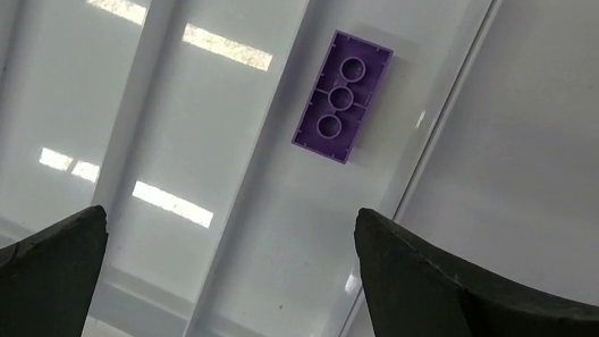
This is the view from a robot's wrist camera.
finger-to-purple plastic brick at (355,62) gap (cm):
13
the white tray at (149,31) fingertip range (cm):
16
